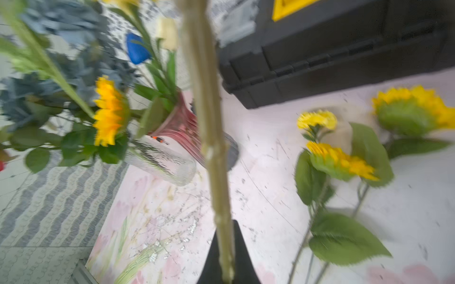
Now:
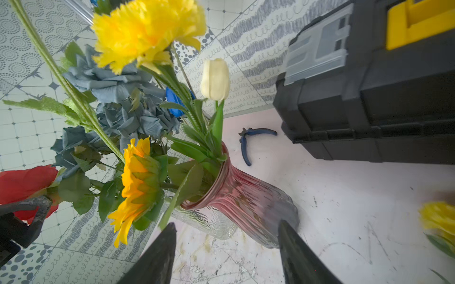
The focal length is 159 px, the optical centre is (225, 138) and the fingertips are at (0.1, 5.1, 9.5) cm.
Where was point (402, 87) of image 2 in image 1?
[280, 42]
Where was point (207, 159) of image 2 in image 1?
[165, 96]
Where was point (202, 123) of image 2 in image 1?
[160, 63]
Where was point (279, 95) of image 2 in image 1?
[217, 55]
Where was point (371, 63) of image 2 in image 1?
[266, 28]
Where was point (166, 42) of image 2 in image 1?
out of view
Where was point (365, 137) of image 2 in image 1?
[268, 79]
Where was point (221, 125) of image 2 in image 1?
[174, 72]
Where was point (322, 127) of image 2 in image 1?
[246, 77]
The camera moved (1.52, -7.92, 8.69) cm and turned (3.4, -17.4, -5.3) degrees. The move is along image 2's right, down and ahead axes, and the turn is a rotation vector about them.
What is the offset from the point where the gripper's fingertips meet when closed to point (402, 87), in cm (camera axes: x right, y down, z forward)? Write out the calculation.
In image 1: (280, 42)
Lens distortion: small
With the camera's turn undone = (280, 42) rotated by (-3.4, 17.4, 5.3) degrees = (349, 47)
Disparity in x = 349 - 402 = -53 px
Pixels from centre = 349 - 225 = 124 px
Depth = (focal length * move right - pixels from centre * move ahead) / disparity = (159 * 1.52 - 124 * 8.69) / (-53) = (241.68 - 1077.56) / (-53) = -835.88 / (-53) = 15.8 cm
Right of the camera ≈ 17.7 cm
Down from the camera ≈ -4.8 cm
Offset = (right, down, depth) - fingertips = (17.7, -4.8, 15.8) - (0.1, 5.1, 9.5) = (17.6, -9.9, 6.3) cm
Between the fingers? no
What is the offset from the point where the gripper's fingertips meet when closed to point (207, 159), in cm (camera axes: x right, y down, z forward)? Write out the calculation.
In image 1: (165, 96)
Lens distortion: small, but non-square pixels can throw off triangulation
Depth ≈ 21.0 cm
Right of the camera ≈ -2.4 cm
Down from the camera ≈ 2.6 cm
Offset = (right, down, depth) - fingertips = (-2.4, 2.6, 21.0) - (0.1, 5.1, 9.5) = (-2.5, -2.5, 11.5) cm
Between the fingers? no
